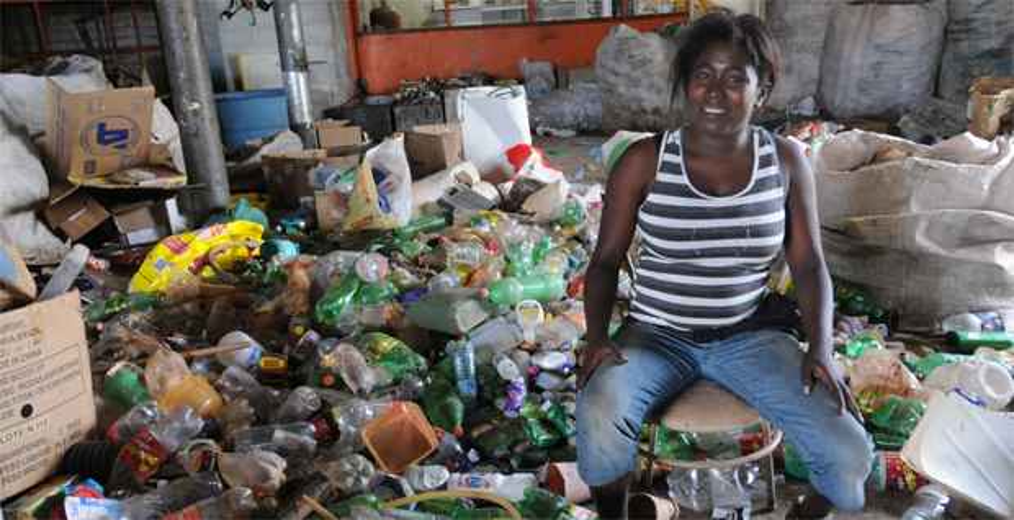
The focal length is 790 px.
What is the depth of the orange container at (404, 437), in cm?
226.6
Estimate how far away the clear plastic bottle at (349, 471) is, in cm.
212.3
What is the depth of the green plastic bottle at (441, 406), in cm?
249.6
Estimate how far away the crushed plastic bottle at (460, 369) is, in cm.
259.6
